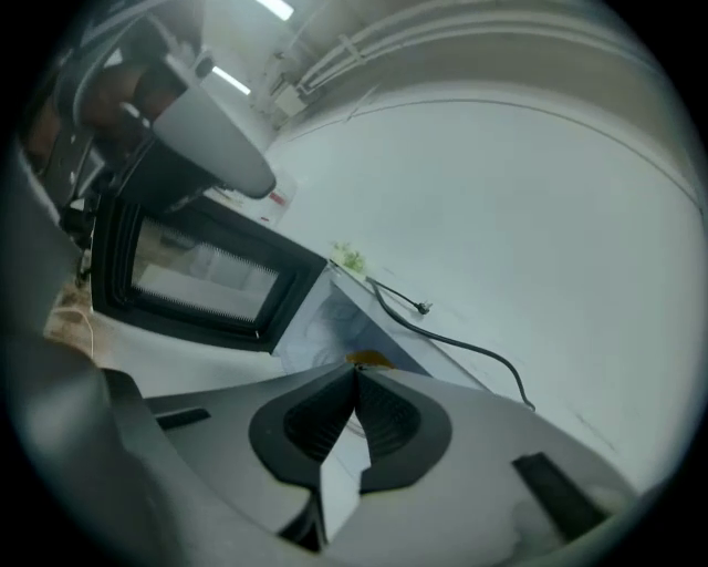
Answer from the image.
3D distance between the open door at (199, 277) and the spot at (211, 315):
7.1 cm
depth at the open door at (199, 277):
20.0 cm
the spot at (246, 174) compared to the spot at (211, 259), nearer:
the spot at (246, 174)
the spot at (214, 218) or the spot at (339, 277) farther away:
the spot at (339, 277)
